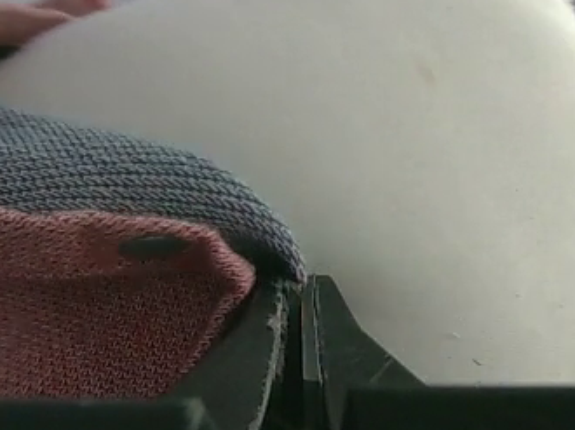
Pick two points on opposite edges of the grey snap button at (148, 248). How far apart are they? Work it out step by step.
True size ≈ 1.3 cm
Edge pixels: (119, 248), (187, 248)
Size in the image = 187 - 119 = 68 px
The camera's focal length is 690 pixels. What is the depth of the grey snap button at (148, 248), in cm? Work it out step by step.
Depth = focal length * true size / size in the image = 690 * 1.3 / 68 = 13.2 cm
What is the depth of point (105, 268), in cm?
13.7
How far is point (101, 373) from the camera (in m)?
0.137
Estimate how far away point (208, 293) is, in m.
0.140
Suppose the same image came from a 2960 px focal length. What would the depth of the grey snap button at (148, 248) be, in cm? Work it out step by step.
Depth = focal length * true size / size in the image = 2960 * 1.3 / 68 = 56.6 cm
